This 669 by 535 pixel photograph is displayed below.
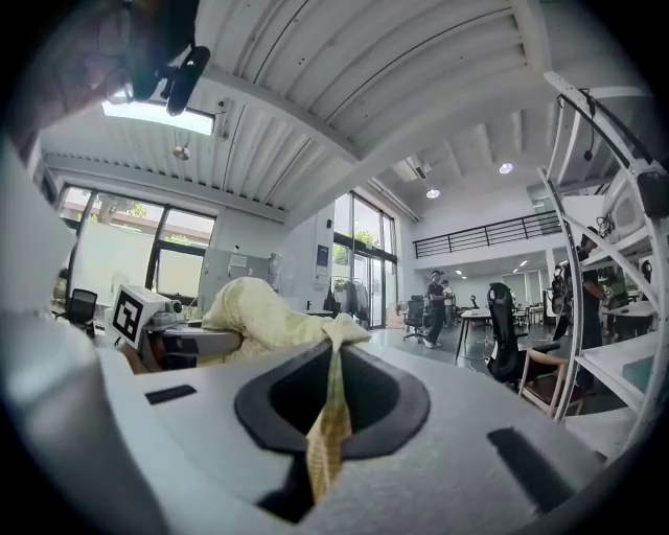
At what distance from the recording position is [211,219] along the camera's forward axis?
2343 mm

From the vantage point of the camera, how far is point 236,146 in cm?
140.5

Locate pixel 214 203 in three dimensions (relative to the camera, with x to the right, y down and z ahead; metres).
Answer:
(-2.055, -0.987, 2.159)

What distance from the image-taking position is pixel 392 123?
3.825ft

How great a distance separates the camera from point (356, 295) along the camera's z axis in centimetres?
363.5

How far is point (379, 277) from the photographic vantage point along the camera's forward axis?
17.746 ft

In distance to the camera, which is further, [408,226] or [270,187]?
[408,226]

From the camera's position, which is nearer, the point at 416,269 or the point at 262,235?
the point at 262,235

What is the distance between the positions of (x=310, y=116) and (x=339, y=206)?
11.358 ft

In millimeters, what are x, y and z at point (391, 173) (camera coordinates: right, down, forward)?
(1999, -3237, 5169)

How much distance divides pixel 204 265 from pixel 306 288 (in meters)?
1.89

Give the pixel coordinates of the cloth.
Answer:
(329, 418)

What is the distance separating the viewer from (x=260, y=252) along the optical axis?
8.660ft

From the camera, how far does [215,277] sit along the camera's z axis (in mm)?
1763

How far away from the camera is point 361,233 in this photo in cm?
505.5

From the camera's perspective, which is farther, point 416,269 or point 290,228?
point 416,269

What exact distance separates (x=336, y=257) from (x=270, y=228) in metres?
1.91

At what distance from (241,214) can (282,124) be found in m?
1.80
